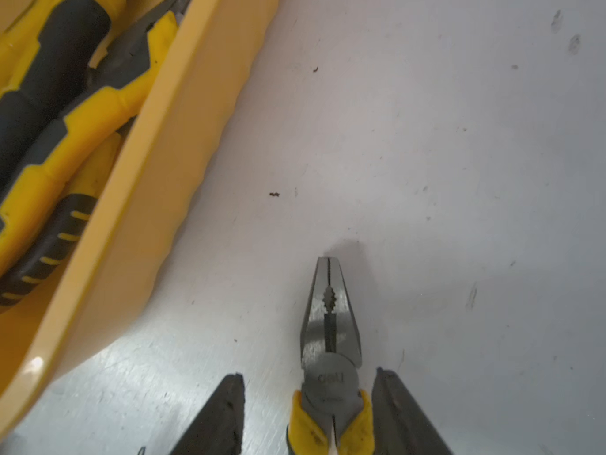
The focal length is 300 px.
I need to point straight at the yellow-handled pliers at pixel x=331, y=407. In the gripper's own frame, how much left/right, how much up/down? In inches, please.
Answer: You'd move 0.5 in to the right and 0.9 in down.
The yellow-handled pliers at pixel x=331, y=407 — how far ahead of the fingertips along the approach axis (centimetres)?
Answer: 0.7 cm.
